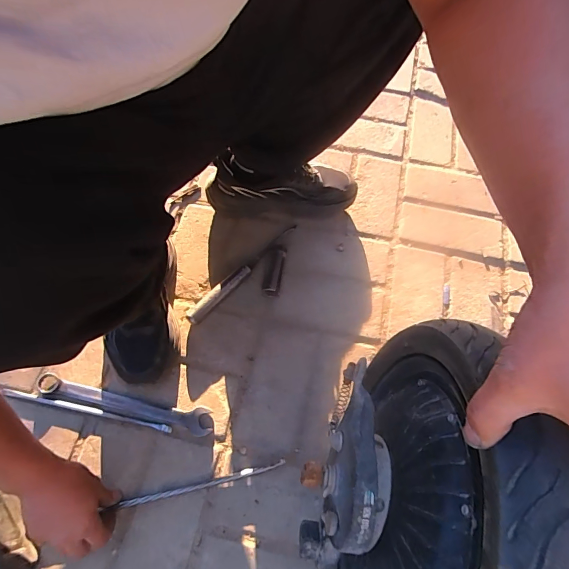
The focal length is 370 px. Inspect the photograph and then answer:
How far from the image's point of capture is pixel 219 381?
0.566m

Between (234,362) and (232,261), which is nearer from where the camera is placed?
(234,362)

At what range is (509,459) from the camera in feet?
0.715

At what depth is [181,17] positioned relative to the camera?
22.6cm

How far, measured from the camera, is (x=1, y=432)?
36.4 cm

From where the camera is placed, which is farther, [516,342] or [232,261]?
[232,261]

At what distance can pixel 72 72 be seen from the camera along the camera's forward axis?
7.62 inches

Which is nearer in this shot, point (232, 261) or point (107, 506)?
point (107, 506)

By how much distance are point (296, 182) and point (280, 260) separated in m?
0.135

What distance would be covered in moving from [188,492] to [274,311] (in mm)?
288

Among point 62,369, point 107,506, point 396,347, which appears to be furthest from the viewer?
point 62,369

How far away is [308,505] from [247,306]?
303 mm

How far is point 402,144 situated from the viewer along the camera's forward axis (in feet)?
2.574

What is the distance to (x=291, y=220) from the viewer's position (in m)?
0.687

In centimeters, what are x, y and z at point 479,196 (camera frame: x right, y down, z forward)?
(38.0, -17.2, 72.9)

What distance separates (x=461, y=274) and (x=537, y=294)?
1.586 feet

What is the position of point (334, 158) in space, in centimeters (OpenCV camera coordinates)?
(10.1, -25.6, 76.3)

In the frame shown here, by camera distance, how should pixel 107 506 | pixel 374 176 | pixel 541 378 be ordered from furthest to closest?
1. pixel 374 176
2. pixel 107 506
3. pixel 541 378

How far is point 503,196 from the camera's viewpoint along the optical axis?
0.789 ft

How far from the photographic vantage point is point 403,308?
62.4 centimetres

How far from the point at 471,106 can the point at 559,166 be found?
0.295ft

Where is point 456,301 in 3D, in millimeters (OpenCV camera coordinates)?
(292, 29, 633)

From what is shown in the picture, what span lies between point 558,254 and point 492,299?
494 mm
